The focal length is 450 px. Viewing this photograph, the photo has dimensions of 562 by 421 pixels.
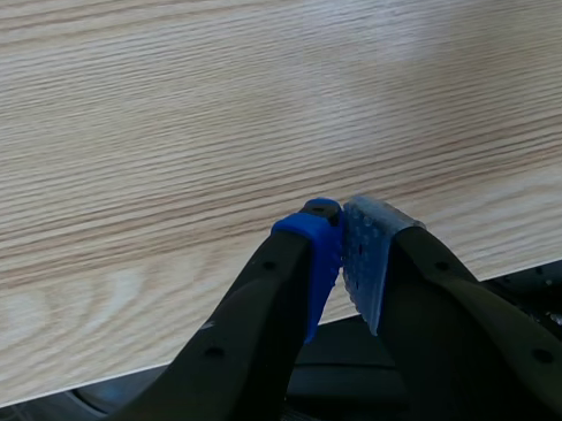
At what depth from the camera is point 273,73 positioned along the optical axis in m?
0.168

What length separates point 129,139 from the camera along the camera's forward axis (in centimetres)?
16.4

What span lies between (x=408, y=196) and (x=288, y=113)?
54 millimetres

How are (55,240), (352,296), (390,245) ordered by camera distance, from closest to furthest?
(390,245) → (352,296) → (55,240)

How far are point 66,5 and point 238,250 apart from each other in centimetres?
11.1

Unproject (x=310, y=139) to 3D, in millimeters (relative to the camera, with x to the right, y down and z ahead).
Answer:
(11, -26, 165)

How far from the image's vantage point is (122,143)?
16.4 cm

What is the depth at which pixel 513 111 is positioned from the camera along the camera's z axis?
16.9 cm

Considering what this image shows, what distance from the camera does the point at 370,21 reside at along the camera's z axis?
171mm

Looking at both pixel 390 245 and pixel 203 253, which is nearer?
pixel 390 245

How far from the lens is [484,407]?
0.233 ft

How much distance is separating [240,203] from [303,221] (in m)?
0.055

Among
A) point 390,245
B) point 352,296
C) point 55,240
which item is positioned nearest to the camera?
point 390,245

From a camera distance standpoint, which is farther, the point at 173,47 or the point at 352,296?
the point at 173,47

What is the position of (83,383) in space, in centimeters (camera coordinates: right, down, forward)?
(-6.5, 5.7, 15.4)

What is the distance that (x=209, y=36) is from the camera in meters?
0.169

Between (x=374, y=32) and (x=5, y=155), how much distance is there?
14.2 centimetres

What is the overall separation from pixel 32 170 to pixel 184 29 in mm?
74

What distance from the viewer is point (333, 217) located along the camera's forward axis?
11.7cm

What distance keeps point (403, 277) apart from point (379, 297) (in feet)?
0.045

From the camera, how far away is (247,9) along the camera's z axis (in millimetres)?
170

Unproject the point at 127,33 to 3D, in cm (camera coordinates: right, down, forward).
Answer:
(-5.7, -6.5, 16.8)
